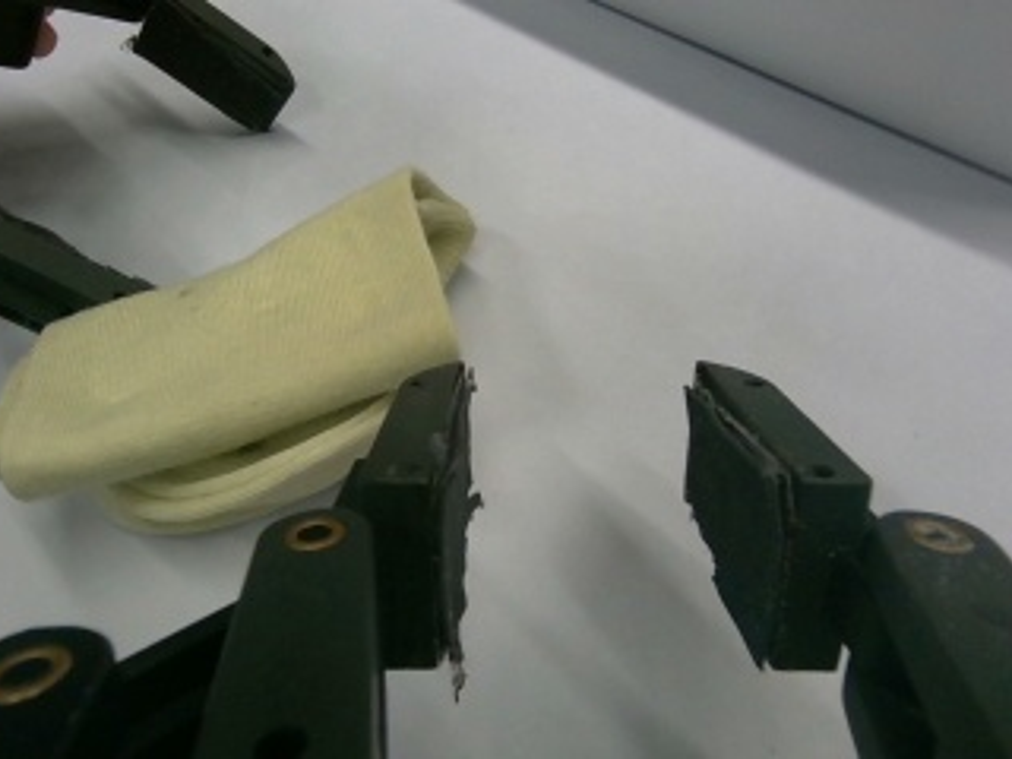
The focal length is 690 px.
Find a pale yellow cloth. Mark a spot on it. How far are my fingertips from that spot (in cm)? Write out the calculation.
Where the fingertips would meet: pixel (574, 432), depth ~ 11.2 cm
Pale yellow cloth: pixel (197, 396), depth ~ 12.5 cm
Forward = object depth - fingertip depth = 12.5 - 11.2 = 1.3 cm
Right of the fingertips ~ -6.8 cm
Down from the fingertips ~ -0.5 cm
Total distance = sqrt(forward**2 + right**2 + down**2) = sqrt(1.3**2 + (-6.8)**2 + (-0.5)**2) = 6.9 cm
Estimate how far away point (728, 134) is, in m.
0.192
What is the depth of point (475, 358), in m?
0.157
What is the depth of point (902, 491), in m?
0.131
